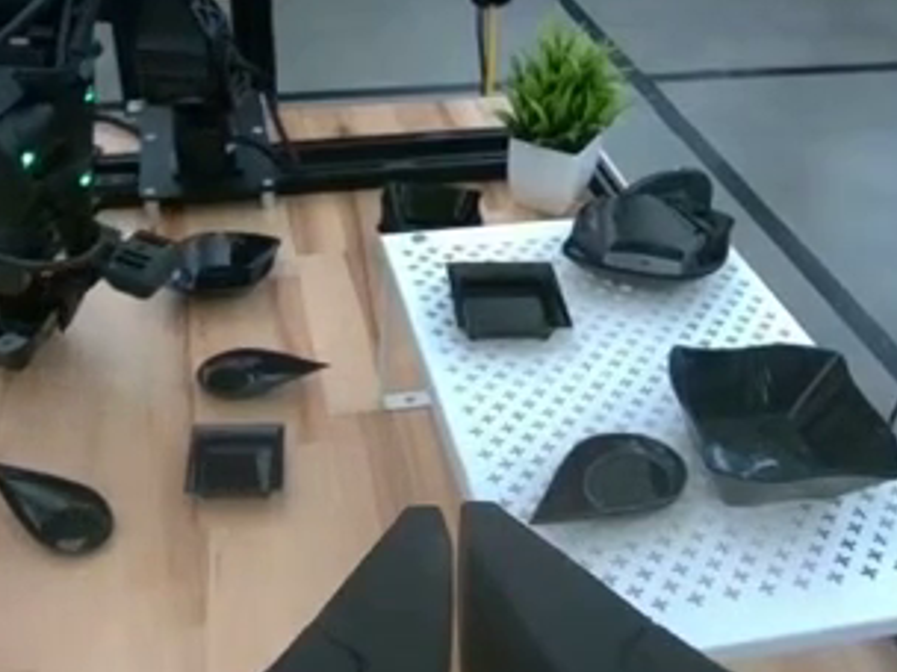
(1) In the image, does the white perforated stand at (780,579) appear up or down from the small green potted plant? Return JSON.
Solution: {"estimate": "down"}
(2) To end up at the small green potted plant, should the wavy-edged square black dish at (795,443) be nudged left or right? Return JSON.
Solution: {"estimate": "left"}
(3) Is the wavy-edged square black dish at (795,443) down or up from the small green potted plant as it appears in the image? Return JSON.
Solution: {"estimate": "down"}
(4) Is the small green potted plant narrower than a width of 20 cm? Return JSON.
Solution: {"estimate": true}
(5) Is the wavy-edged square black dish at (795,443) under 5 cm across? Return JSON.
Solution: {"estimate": false}
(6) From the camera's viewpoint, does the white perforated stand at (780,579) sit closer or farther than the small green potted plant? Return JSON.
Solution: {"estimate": "closer"}
